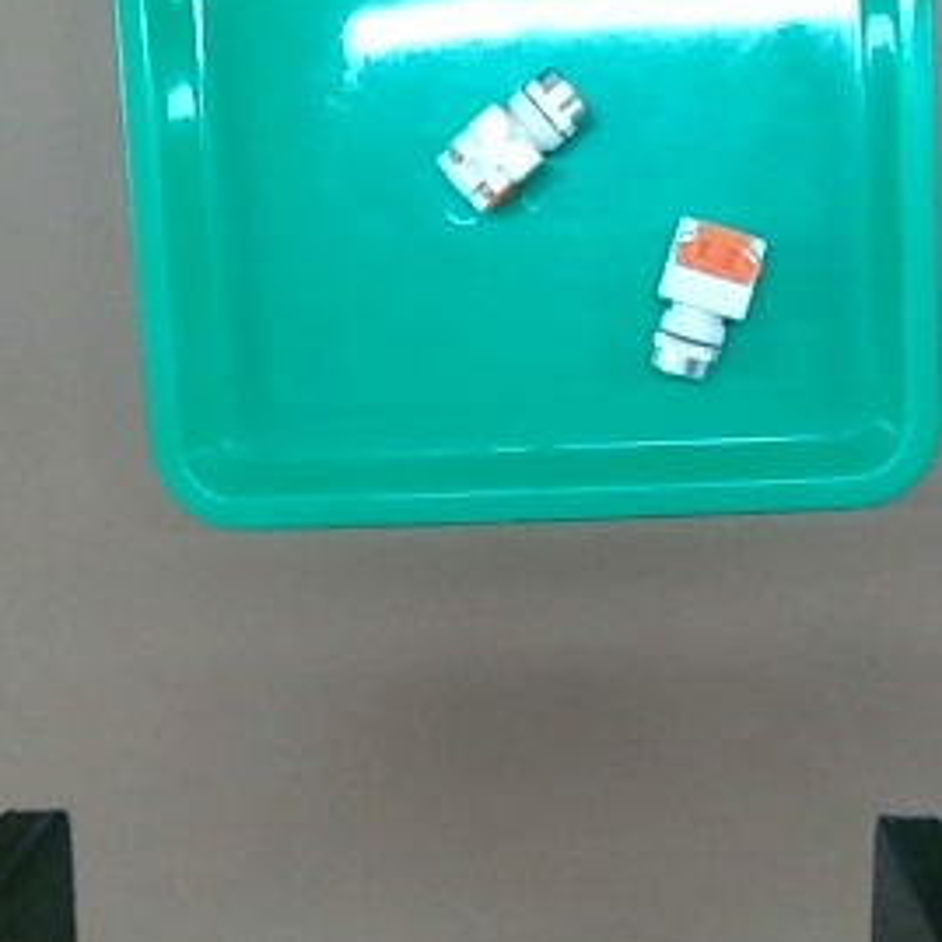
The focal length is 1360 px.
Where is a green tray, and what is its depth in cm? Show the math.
Pixel: (369, 351)
Endpoints: (135, 213), (933, 177)
Size in the image = √((933 − 135)² + (213 − 177)²) = 799 px
Physical size ≈ 32.9 cm
Depth = focal length × physical size ÷ size in the image = 1360 × 32.9 ÷ 799 = 56.0 cm
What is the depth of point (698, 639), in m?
0.60
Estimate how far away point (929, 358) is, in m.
0.55
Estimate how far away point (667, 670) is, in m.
0.60
